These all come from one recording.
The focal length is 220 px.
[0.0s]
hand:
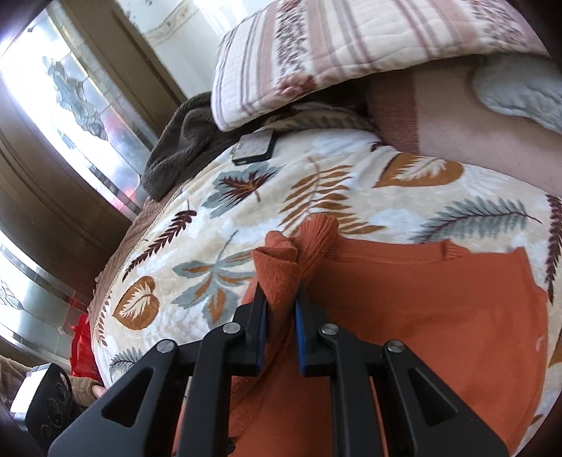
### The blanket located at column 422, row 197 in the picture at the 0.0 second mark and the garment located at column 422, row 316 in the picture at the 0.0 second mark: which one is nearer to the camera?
garment

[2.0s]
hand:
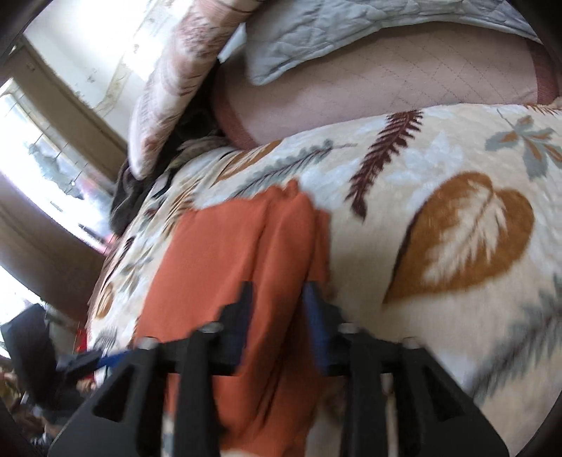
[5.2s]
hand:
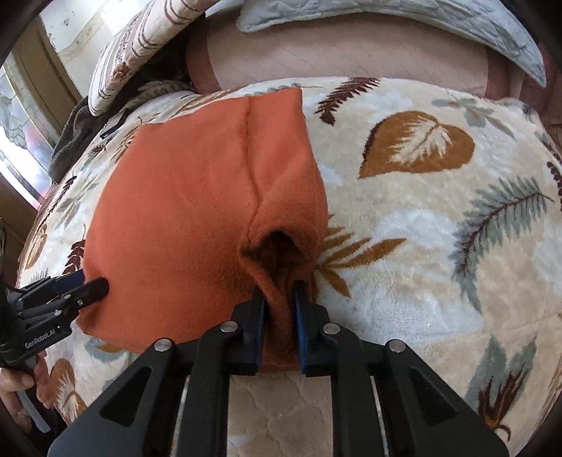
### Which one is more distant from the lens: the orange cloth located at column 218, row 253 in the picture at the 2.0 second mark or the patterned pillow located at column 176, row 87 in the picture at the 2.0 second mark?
patterned pillow

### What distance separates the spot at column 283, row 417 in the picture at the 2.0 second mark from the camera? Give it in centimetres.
11.2

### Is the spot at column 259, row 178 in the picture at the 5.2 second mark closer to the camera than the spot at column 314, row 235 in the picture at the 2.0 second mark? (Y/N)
Y.

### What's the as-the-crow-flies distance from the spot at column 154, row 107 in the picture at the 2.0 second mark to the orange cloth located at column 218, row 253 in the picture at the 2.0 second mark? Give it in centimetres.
32.0

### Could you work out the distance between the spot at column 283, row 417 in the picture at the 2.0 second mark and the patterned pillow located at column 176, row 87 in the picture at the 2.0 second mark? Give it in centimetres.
42.0

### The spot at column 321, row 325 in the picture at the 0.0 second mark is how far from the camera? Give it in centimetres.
8.0

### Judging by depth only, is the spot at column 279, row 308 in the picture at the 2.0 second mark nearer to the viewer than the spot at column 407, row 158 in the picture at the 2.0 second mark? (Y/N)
Y.

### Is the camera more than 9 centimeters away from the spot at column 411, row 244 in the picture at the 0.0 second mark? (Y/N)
Y.

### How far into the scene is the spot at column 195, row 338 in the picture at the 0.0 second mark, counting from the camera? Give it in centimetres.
25.2

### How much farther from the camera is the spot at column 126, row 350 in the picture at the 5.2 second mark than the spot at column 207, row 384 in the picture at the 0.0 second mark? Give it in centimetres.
8.1

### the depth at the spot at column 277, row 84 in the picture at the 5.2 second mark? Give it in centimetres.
32.0

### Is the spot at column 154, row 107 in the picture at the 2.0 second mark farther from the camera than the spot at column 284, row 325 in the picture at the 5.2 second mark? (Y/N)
Y.

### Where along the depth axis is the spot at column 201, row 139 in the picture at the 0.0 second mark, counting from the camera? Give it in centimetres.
45.9

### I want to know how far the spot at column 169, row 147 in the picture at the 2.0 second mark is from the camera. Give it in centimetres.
54.4

